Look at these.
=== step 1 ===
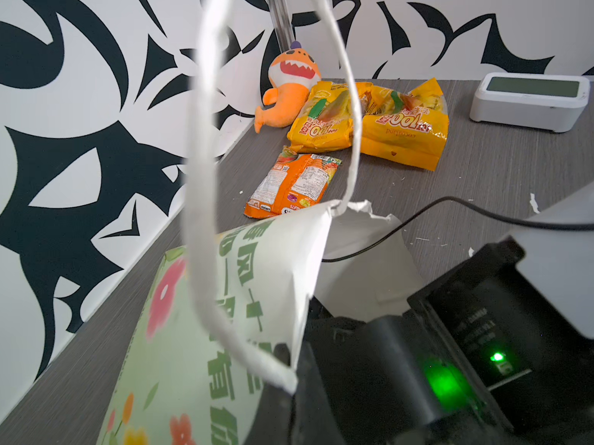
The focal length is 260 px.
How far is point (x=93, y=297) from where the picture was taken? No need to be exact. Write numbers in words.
Forty-six centimetres
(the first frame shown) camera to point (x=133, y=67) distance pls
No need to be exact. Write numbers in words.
Forty-two centimetres
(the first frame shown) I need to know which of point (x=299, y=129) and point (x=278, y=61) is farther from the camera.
Point (x=278, y=61)
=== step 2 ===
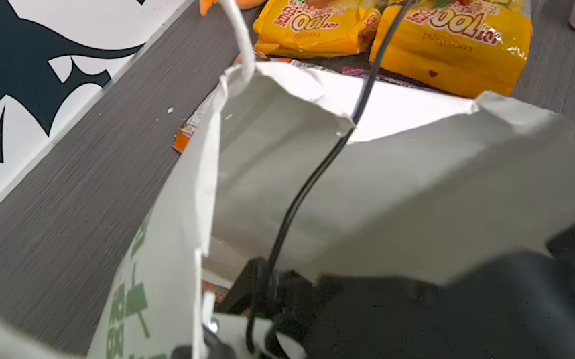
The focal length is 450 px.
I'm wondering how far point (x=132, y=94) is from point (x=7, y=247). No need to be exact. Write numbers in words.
Twenty-three centimetres
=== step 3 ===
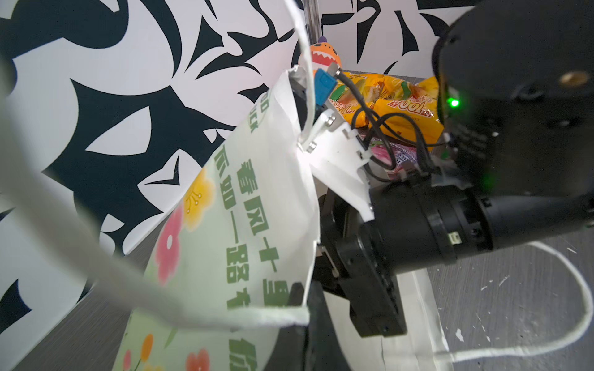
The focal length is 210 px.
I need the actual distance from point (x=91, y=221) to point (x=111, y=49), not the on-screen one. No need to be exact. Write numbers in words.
Twenty-eight centimetres
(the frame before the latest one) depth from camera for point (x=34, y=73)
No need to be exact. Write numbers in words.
Forty-nine centimetres
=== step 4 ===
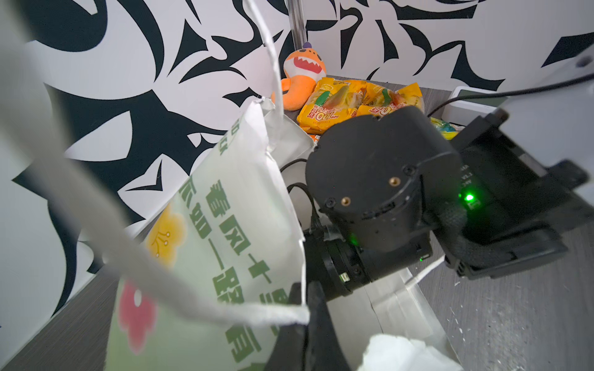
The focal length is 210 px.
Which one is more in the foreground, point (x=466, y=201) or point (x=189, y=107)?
Point (x=466, y=201)
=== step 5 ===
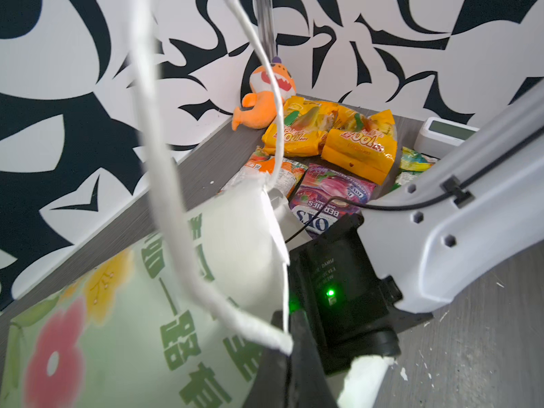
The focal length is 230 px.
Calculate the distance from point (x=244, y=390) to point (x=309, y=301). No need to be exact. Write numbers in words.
Eight centimetres
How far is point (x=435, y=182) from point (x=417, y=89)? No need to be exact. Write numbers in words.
Fifty-nine centimetres
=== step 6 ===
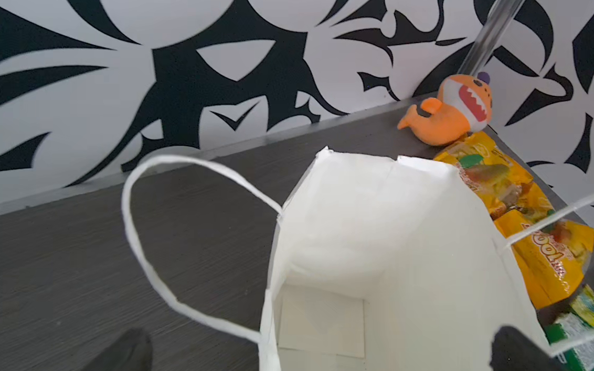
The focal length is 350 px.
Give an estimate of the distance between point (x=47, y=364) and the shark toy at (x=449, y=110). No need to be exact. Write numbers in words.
Seventy centimetres
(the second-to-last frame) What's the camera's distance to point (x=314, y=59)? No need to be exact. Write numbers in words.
Sixty-six centimetres
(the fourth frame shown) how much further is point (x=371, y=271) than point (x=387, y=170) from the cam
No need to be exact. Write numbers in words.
Five centimetres
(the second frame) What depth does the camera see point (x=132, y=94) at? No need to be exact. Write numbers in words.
Fifty-five centimetres
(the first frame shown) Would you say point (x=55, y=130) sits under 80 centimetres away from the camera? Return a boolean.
True
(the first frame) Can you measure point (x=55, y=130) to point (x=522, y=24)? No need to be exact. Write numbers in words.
Eighty-one centimetres
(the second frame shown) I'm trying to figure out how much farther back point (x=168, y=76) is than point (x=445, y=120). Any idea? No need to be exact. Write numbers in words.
Thirty-four centimetres
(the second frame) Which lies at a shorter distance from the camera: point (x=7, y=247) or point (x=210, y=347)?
Point (x=210, y=347)
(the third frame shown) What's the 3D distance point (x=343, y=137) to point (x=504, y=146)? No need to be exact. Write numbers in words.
Seven centimetres
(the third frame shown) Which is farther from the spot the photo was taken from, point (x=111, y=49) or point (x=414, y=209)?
Point (x=111, y=49)
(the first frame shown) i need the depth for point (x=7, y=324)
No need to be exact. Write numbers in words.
Thirty-seven centimetres
